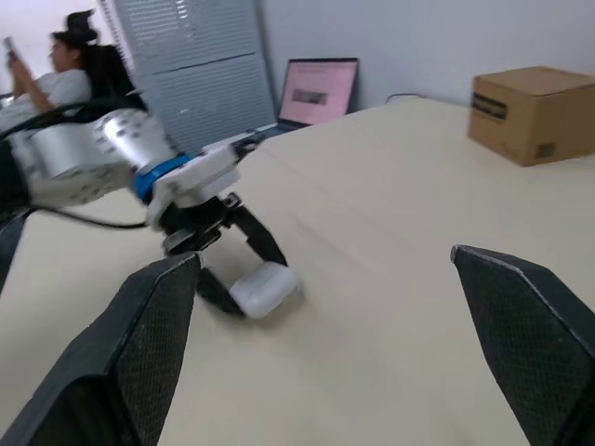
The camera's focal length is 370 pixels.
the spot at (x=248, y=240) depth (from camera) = 319 mm.
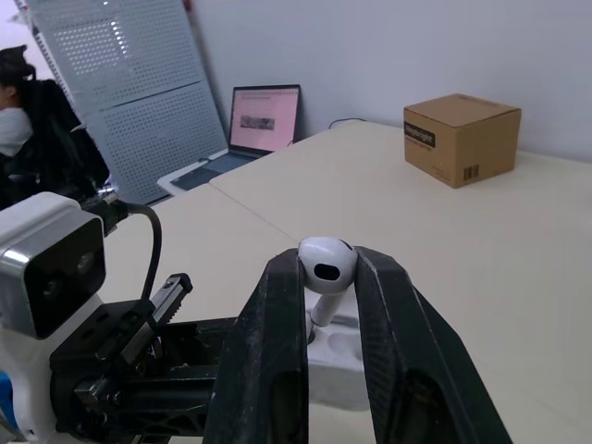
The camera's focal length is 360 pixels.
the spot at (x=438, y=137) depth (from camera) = 510 mm.
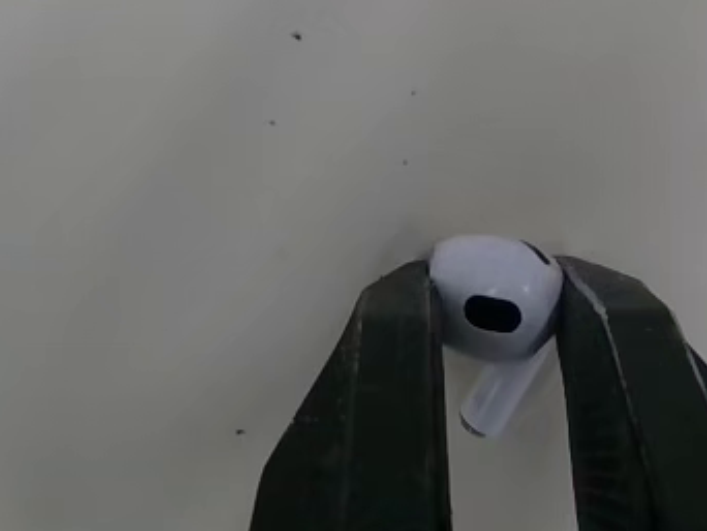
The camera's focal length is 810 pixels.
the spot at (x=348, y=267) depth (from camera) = 112 mm.
